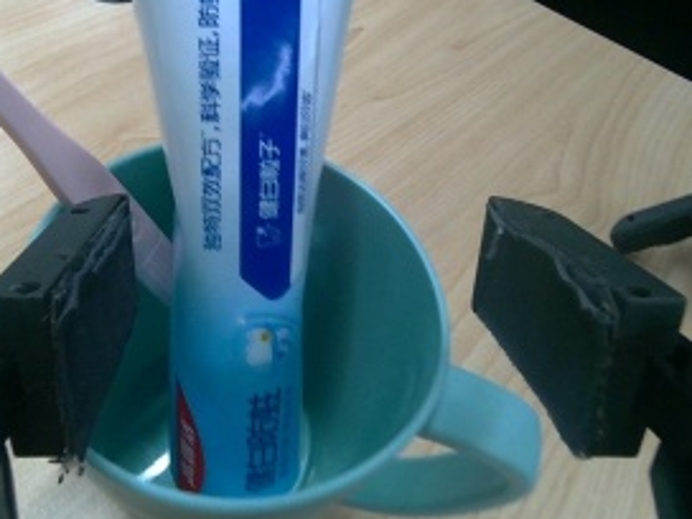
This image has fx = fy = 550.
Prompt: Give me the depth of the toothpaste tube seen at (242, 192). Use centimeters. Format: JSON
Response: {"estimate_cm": 10.1}

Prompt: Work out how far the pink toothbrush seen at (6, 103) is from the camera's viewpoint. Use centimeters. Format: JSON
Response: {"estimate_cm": 9.1}

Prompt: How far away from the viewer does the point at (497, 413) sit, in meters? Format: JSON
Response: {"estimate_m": 0.121}

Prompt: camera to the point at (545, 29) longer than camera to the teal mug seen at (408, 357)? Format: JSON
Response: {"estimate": true}

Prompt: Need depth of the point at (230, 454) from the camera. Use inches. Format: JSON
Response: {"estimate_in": 4.9}

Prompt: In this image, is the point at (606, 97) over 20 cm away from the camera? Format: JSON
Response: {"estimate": true}

